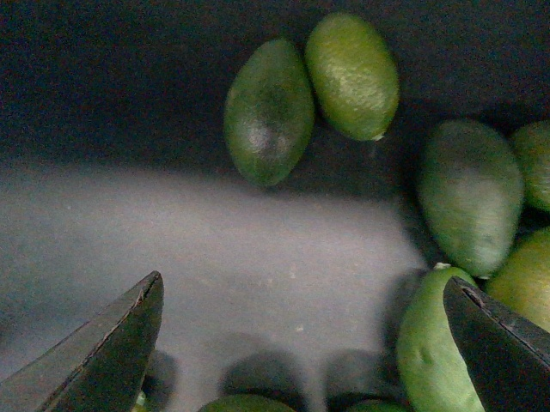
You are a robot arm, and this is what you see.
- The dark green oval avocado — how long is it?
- approximately 4 inches
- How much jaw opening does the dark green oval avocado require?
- approximately 2 inches
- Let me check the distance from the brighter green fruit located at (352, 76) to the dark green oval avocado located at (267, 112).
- approximately 2 inches
